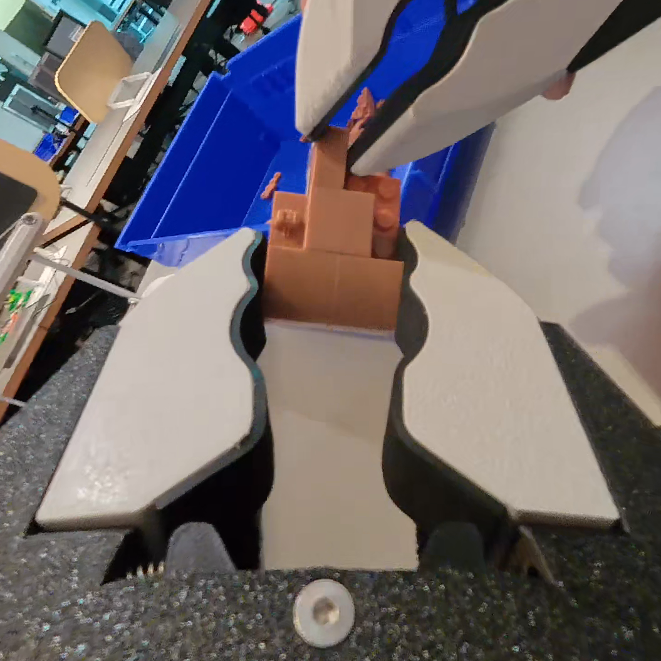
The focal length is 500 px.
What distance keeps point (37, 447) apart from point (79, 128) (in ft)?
13.974

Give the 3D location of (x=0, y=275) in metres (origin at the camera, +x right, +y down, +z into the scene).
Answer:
(-0.323, -0.058, 0.490)

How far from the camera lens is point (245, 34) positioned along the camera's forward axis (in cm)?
308.2

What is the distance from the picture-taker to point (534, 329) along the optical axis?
9.2cm

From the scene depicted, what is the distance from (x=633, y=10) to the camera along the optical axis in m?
0.107

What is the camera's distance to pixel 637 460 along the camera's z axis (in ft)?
0.234

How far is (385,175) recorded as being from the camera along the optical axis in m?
0.125

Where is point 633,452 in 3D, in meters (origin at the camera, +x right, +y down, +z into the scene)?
(0.042, 0.016, 0.072)

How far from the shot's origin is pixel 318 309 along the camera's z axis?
117mm

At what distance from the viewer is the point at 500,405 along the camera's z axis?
79mm

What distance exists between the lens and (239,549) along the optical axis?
30.9cm

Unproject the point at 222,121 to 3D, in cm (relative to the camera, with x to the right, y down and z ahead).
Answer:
(-11.3, -22.3, 50.4)

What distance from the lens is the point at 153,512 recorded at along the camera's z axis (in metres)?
0.066

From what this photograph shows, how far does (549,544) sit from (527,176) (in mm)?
267
